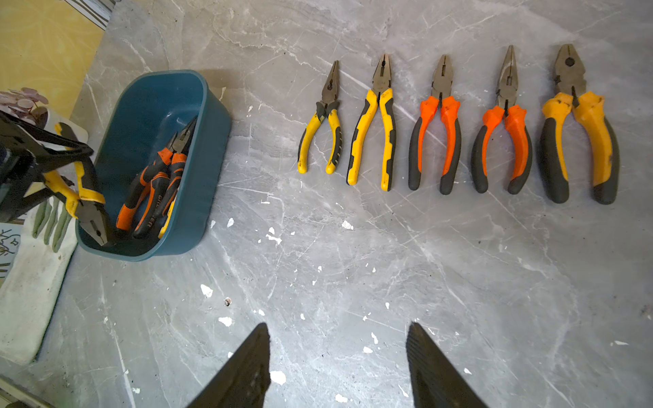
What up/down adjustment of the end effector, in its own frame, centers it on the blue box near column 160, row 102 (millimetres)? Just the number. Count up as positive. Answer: 61
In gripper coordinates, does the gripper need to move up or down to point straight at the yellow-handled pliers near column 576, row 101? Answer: up
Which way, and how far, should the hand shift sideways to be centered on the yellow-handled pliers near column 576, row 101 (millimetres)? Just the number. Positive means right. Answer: 251
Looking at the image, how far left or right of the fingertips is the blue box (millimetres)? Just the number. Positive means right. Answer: -285
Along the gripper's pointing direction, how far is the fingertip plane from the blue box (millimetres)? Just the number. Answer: 337
